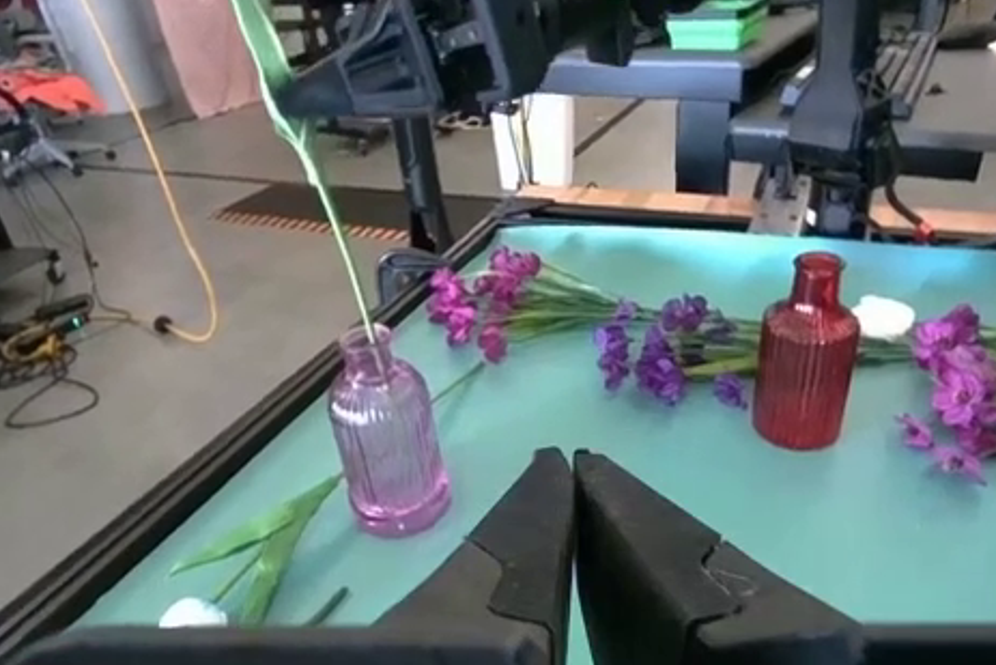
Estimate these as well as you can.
If the white flower located at (883, 313) is towed to the right on screen, is it being pulled toward the purple flower located at (730, 388)?
Answer:
No.
Looking at this photo, which side of the purple flower located at (730, 388) holds the white flower located at (883, 313), right or left?
Answer:
Right.
